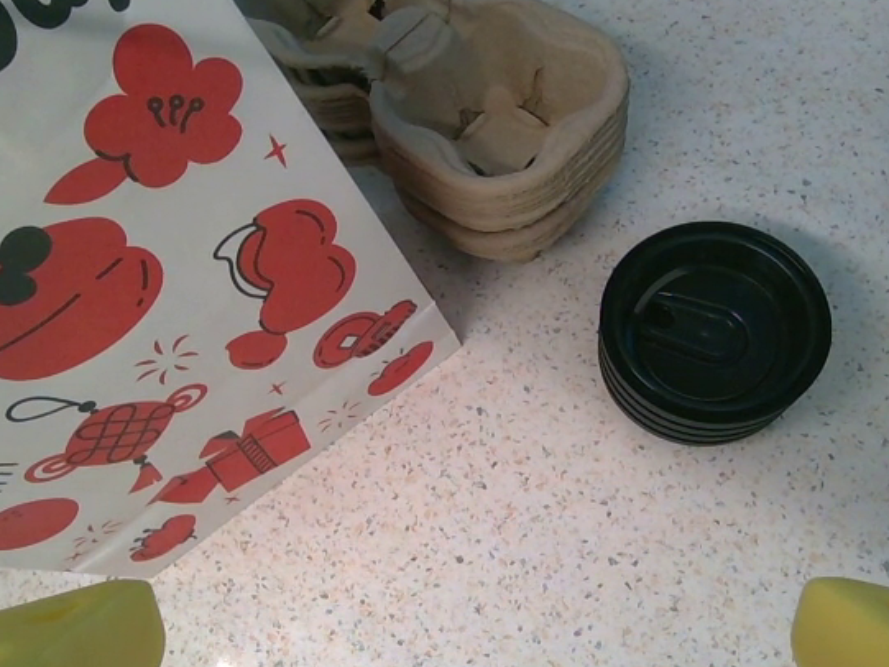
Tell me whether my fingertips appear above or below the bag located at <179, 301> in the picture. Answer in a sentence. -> The fingertips appear below the bag located at <179, 301> in the picture.
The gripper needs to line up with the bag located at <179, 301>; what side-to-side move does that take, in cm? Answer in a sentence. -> With respect to the gripper tips, the lateral displacement of the bag located at <179, 301> is 9.3 centimetres to the left.
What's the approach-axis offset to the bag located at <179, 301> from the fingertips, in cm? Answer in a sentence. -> Counting only the direction the gripper points, the bag located at <179, 301> is ahead of the jaw tips by 12.5 centimetres.
